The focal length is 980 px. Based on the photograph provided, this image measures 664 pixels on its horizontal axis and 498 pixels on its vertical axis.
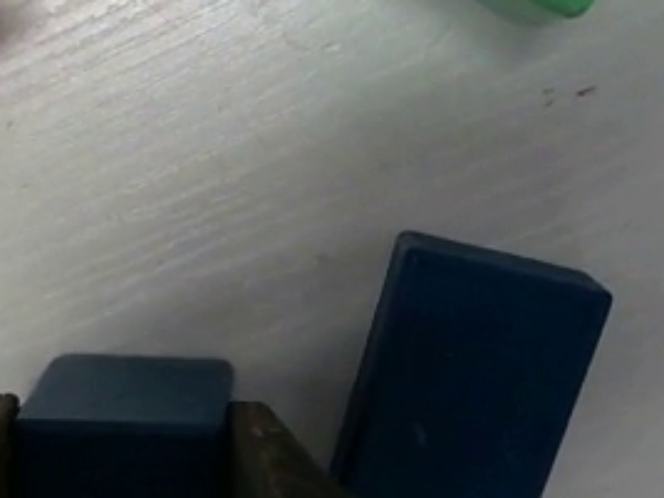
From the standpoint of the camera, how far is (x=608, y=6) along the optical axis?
14.7 cm

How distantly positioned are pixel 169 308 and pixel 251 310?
1.3 cm

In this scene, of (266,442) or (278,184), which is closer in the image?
(266,442)

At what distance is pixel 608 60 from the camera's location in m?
0.15

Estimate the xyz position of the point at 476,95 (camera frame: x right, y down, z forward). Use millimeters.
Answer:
(20, -22, 149)

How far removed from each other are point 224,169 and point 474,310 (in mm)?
43

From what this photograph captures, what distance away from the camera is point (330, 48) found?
0.481 ft

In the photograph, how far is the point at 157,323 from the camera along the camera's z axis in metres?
0.15

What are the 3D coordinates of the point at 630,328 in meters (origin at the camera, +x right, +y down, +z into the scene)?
(0.045, 0.012, 0.158)

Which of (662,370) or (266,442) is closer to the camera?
(266,442)

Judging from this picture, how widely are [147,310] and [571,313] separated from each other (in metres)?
0.06

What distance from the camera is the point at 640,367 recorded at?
6.27 inches

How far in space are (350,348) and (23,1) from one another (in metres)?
0.07

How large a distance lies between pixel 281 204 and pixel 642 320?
0.06m

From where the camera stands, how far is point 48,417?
127mm

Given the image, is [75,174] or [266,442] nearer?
[266,442]

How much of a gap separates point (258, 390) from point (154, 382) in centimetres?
2.1

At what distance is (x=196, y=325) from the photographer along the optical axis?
0.508 feet

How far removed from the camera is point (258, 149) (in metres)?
0.15

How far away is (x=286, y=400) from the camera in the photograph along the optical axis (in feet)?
0.52

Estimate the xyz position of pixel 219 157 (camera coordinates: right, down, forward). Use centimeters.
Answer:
(-1.7, -1.4, 14.9)
